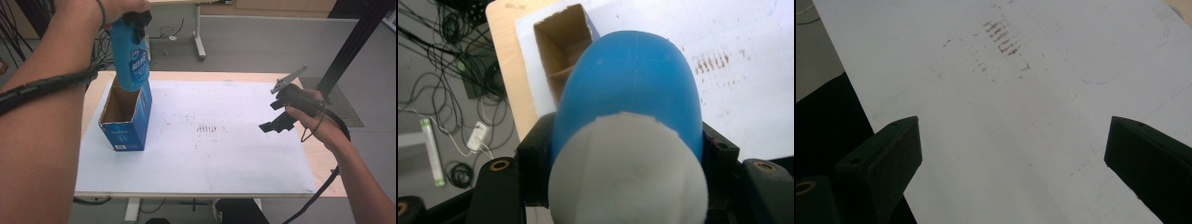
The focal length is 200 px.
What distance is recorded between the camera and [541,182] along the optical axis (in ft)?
0.240

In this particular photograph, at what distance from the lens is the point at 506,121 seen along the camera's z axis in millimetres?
1342

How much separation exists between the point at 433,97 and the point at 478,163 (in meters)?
0.596

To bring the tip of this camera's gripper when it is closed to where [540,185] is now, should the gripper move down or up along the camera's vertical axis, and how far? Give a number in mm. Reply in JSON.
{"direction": "down", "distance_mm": 19}

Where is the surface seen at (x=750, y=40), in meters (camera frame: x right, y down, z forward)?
(0.335, -0.156, 0.437)

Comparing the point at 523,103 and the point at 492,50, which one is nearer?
the point at 523,103

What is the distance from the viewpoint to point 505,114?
1.337 metres

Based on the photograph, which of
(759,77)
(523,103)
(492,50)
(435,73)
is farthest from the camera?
(435,73)

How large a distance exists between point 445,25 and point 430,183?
1.164 metres

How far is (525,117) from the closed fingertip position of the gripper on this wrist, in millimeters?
521

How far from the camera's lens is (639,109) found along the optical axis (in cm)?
6.8

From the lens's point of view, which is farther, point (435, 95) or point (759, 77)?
point (435, 95)

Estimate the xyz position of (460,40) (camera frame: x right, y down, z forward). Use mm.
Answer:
(-913, -481, 1347)

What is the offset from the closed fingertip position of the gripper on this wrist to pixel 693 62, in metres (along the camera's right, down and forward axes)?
(0.214, -0.123, 0.351)

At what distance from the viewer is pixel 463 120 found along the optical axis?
142.0 cm

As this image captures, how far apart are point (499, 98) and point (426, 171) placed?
0.862 m

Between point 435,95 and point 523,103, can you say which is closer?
point 523,103

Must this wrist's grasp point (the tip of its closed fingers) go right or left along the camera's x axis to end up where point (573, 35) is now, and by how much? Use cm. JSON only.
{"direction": "left", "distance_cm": 5.9}

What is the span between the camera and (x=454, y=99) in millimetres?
1429

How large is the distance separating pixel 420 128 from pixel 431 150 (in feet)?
0.668

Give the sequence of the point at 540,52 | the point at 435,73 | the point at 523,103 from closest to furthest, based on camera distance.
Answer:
the point at 540,52 < the point at 523,103 < the point at 435,73

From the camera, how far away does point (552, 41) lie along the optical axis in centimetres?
44.4

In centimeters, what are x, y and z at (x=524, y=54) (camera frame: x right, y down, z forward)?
(-20.0, -16.1, 56.4)

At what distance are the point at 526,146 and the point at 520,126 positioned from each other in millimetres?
558

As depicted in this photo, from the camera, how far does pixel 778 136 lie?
43.5cm

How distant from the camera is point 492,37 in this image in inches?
23.33

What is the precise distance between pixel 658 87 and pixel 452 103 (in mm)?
1723
